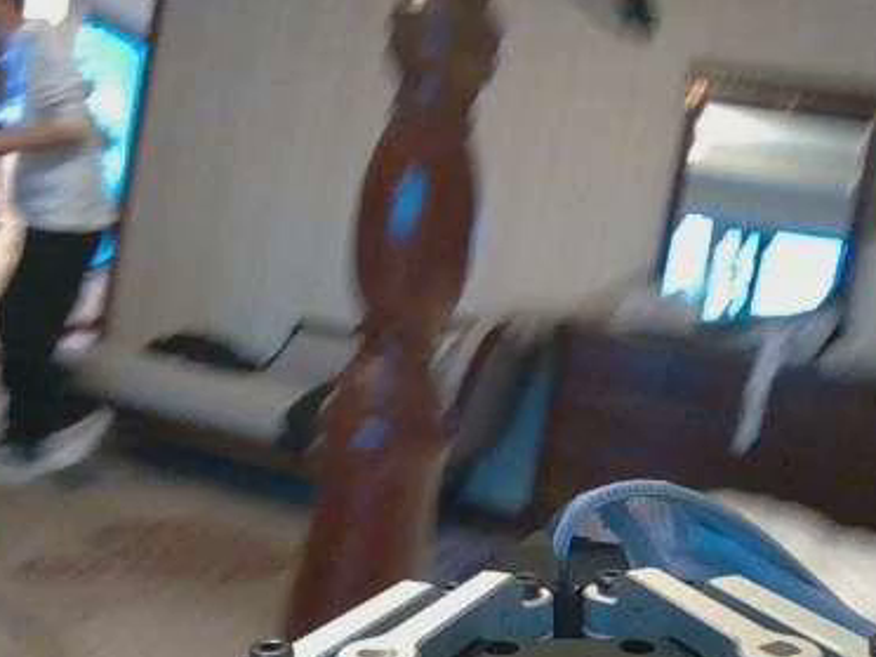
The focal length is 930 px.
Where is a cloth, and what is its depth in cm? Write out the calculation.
Pixel: (60, 182)
Endpoints: (22, 28), (69, 232)
Size in pixels = sqrt((69 - 22)^2 + (232 - 28)^2) = 209 px
Real size ≈ 63.2 cm
Depth = focal length * real size / size in pixels = 930 * 63.2 / 209 = 281.2 cm
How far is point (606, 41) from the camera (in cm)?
362.7
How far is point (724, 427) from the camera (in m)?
3.036
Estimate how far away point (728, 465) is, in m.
3.032
